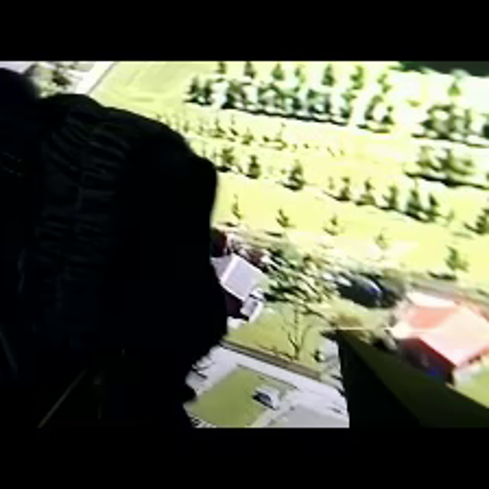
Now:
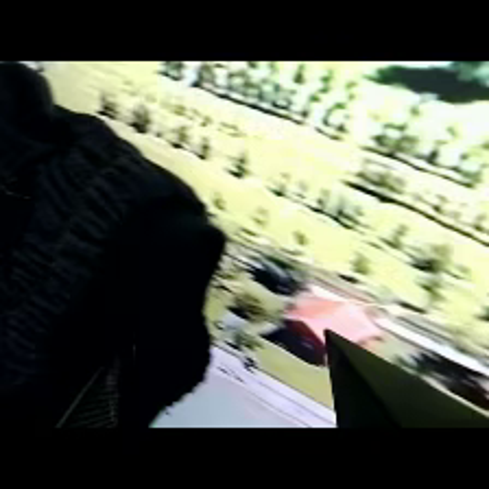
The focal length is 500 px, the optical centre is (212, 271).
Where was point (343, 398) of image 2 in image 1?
on the gripper
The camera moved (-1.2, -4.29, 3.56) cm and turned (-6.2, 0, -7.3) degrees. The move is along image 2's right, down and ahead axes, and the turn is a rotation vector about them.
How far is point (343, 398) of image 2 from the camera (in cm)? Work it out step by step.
Match in image 1: it moves with the camera, so can't triangulate
Depth ≈ 10.5 cm
